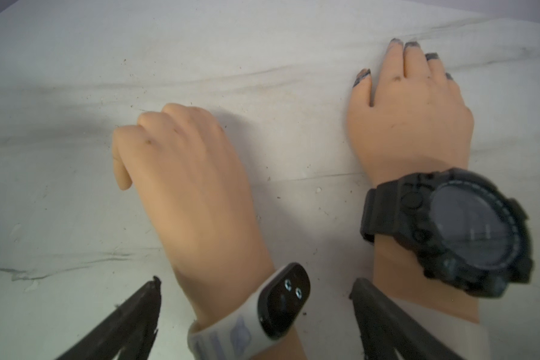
Euclidean distance, fingertips → the white watch at (258,324), in m? -> 0.013 m.
side-to-side offset of the black watch at (445,213) from fingertips
Answer in m. -> 0.087 m right.
How far ahead of your fingertips is the black watch at (445,213), counting only the way the gripper faces, in m? -> 0.013 m.
As viewed from the wrist camera, by how much is the black watch at (445,213) above or below the gripper's line, in m? -> 0.032 m up.
